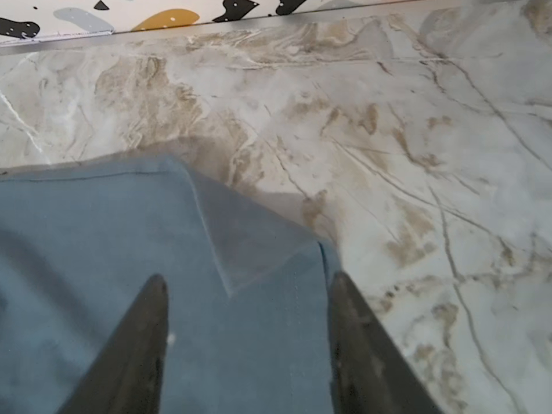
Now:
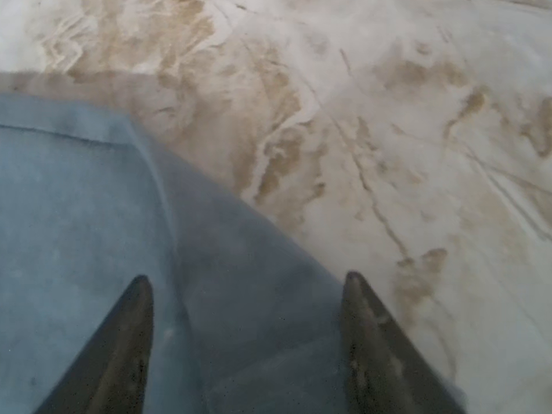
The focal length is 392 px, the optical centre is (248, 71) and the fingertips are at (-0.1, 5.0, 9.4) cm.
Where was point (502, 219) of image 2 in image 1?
[353, 169]
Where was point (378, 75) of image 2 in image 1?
[284, 113]
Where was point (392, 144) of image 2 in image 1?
[295, 145]
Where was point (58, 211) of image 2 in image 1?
[141, 209]
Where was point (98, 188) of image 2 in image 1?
[158, 194]
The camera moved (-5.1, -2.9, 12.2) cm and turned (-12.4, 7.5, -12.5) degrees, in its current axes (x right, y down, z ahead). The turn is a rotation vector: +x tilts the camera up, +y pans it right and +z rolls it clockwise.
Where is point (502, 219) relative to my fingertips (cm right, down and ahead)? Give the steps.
Same point in image 1: (353, 169)
Lens distortion: small
Without the rotation = (353, 169) rotated by (12.4, -7.5, 12.5) degrees = (284, 95)
Parallax in x = 284 - 502 = -218 px
Pixels from centre = 284 - 248 = 36 px
Depth = (focal length * move right - pixels from centre * move ahead) / parallax = (392 * (-5.1) - 36 * 12.2) / (-218) = (-1999.2 - 439.2) / (-218) = -2438.4 / (-218) = 11.2 cm
Right of the camera ~ 7.3 cm
Down from the camera ~ 4.0 cm
Offset = (right, down, depth) - fingertips = (7.3, 4.0, 11.2) - (-0.1, 5.0, 9.4) = (7.4, -1.0, 1.8) cm
Between the fingers? no
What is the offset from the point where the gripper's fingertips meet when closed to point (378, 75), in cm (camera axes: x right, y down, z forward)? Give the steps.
Same point in image 1: (284, 113)
Lens distortion: small
Without the rotation = (284, 113) rotated by (12.4, -7.5, 12.5) degrees = (232, 30)
Parallax in x = 232 - 378 = -146 px
Pixels from centre = 232 - 248 = -16 px
Depth = (focal length * move right - pixels from centre * move ahead) / parallax = (392 * (-5.1) - (-16) * 12.2) / (-146) = (-1999.2 - (-195.2)) / (-146) = -1804 / (-146) = 12.4 cm
Right of the camera = (x - centre x) * depth / focal length = (378 - 248) * 12.4 / 392 = 4.1 cm
Down from the camera = (y - centre y) * depth / focal length = (75 - 71) * 12.4 / 392 = 0.1 cm
Offset = (right, down, depth) - fingertips = (4.1, 0.1, 12.4) - (-0.1, 5.0, 9.4) = (4.2, -4.9, 3.0) cm
Between the fingers? no
